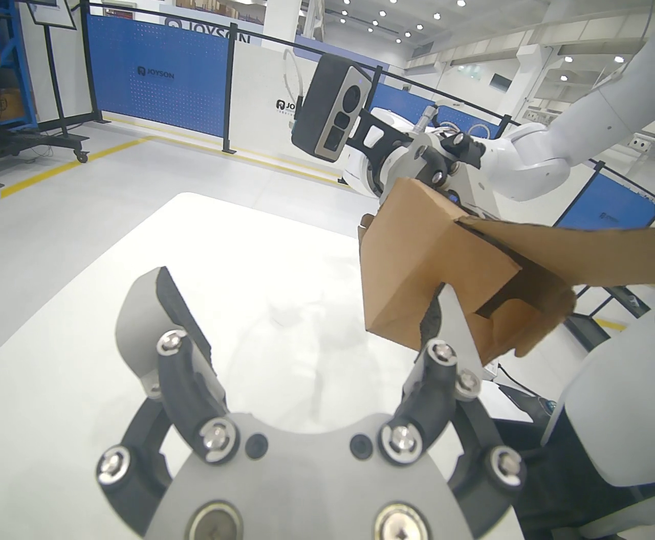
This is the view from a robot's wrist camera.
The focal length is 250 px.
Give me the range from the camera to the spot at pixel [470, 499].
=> ~6 centimetres
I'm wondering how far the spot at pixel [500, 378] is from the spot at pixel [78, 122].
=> ~426 centimetres
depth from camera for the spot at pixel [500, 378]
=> ~121 centimetres
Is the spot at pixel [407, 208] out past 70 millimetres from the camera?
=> yes
